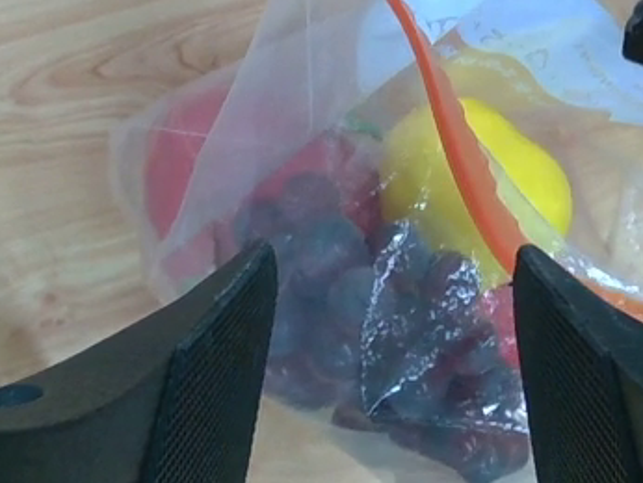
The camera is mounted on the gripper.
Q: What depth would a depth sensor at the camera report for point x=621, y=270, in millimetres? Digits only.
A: 405
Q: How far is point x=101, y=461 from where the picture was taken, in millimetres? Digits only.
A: 67
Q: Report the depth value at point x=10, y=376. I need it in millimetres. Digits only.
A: 337
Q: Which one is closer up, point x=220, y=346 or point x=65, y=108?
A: point x=220, y=346
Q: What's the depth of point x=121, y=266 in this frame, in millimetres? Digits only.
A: 351
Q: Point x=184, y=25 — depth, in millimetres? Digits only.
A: 368
